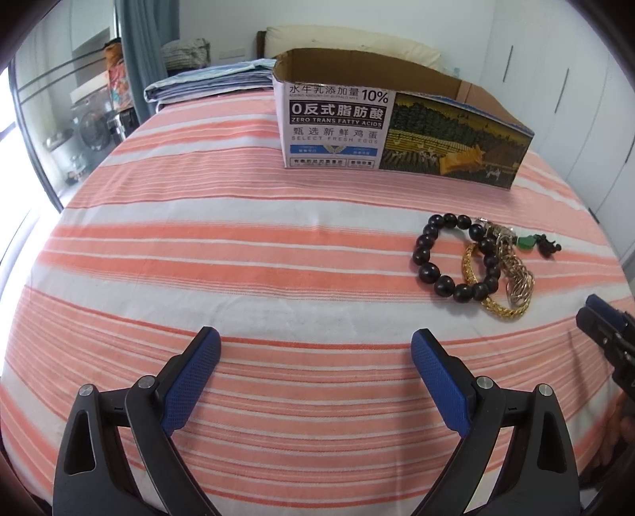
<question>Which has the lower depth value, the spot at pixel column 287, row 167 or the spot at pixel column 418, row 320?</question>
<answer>The spot at pixel column 418, row 320</answer>
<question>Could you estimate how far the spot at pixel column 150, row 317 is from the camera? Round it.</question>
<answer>12 cm</answer>
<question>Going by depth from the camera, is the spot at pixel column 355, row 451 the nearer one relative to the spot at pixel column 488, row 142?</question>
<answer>Yes</answer>
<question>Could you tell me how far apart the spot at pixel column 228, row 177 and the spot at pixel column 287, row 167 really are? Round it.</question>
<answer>5 cm</answer>
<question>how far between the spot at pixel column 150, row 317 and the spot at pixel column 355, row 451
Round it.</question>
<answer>13 cm</answer>
